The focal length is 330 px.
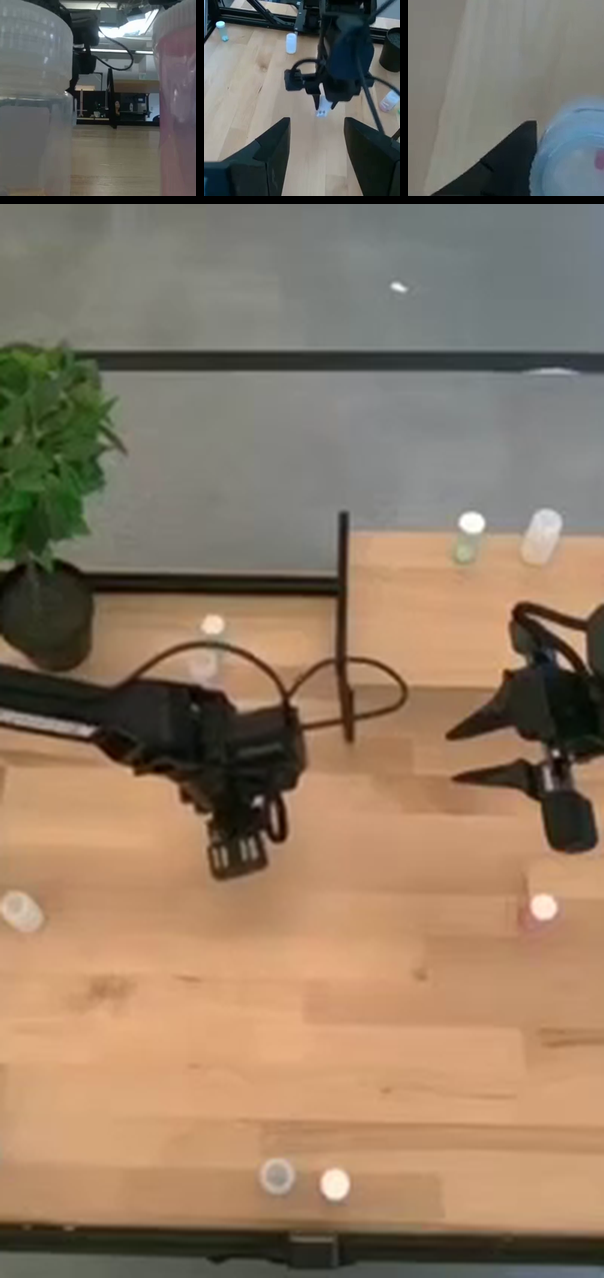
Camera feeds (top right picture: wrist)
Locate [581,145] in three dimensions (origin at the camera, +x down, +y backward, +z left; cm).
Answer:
(1.2, -8.3, -1.9)

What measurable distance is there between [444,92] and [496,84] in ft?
0.080

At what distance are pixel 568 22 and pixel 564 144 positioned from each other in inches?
2.98

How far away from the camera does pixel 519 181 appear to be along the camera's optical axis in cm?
6.9

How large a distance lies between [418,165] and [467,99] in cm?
4.0

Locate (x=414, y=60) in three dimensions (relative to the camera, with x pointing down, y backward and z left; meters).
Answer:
(-0.017, -0.159, 0.041)

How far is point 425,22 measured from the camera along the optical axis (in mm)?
156

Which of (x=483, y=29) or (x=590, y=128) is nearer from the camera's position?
(x=590, y=128)

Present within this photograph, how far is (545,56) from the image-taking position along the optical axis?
14.7cm

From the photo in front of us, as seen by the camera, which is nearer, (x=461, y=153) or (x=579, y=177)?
(x=579, y=177)

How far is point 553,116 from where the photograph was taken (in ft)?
0.494

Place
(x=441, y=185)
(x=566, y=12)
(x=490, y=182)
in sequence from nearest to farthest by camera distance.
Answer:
(x=490, y=182), (x=566, y=12), (x=441, y=185)

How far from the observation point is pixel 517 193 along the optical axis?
0.066 m

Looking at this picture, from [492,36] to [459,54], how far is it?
17 mm

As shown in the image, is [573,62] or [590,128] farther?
[573,62]

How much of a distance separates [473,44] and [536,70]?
0.030 m

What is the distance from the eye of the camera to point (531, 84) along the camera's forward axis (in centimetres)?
15.0

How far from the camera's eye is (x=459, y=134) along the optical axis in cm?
16.0

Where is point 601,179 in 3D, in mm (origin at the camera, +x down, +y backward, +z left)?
(21, -83, -25)

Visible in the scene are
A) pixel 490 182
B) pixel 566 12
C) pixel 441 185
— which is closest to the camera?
pixel 490 182

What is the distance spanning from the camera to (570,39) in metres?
0.144

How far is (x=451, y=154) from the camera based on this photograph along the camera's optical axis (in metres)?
0.162

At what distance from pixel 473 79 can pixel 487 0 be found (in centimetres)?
3.6
